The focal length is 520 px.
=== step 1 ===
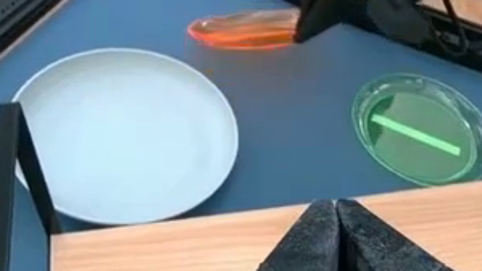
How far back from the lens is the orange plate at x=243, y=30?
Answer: 60.3 centimeters
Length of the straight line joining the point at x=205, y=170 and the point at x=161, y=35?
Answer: 19.4 centimeters
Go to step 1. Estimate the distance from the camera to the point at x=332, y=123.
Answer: 53.7 centimeters
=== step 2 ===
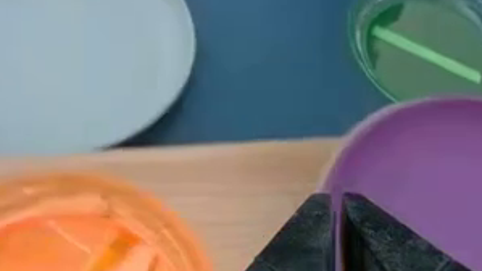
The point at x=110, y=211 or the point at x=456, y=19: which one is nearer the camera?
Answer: the point at x=110, y=211
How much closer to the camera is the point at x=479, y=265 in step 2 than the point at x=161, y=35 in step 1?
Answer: 30.4 centimeters
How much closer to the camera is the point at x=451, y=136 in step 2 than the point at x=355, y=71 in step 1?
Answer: 28.8 centimeters
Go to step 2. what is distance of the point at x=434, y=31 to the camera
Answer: 44.0 centimeters
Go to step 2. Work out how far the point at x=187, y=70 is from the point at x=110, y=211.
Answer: 12.4 centimeters
